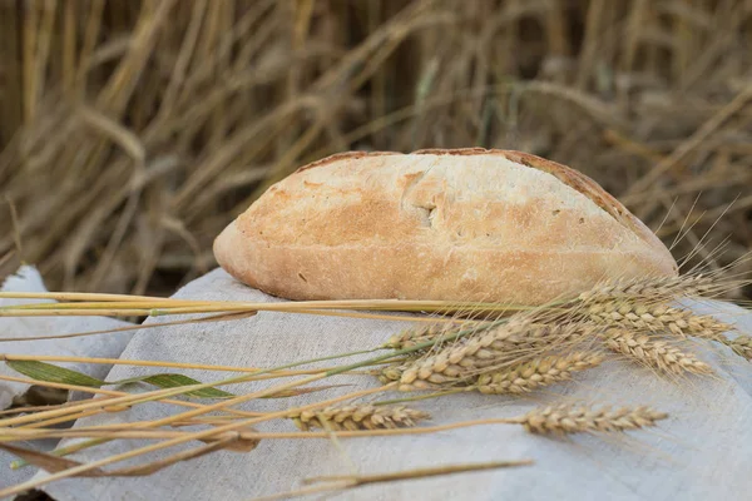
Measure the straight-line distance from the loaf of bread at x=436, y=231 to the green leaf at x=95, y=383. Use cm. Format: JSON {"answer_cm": 18.3}
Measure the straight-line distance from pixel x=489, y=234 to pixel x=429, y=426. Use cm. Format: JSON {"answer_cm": 10.9}
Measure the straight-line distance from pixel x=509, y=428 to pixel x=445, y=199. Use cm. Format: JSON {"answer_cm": 13.5}
